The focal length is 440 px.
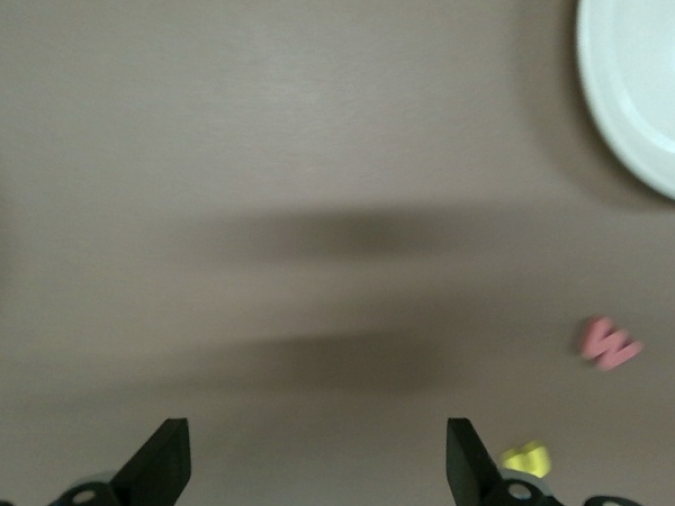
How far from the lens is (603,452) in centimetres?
28.8

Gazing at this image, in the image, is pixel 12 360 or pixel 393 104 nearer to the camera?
pixel 393 104

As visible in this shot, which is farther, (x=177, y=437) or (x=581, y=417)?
(x=581, y=417)

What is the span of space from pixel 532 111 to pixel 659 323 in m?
0.158

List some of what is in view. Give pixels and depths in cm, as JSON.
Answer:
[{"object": "beige-white plate", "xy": [596, 89], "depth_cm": 22.3}]

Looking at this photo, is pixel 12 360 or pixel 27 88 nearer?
pixel 27 88

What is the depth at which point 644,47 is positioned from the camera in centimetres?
22.9

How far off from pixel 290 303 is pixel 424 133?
12.5 centimetres

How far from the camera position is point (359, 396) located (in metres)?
0.275

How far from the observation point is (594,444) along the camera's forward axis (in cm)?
28.6

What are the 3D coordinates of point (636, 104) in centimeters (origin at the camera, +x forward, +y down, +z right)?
(23.4, -8.1, 16.3)

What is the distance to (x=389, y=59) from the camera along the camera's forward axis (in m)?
0.234

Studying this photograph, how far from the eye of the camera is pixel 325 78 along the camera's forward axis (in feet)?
0.773

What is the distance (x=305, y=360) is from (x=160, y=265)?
10.3 centimetres

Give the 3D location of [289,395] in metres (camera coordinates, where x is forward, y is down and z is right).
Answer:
(0.274, 0.090, -0.030)

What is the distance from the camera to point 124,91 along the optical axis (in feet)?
0.772

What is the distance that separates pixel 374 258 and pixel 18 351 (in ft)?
0.729

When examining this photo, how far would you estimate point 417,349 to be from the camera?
269mm
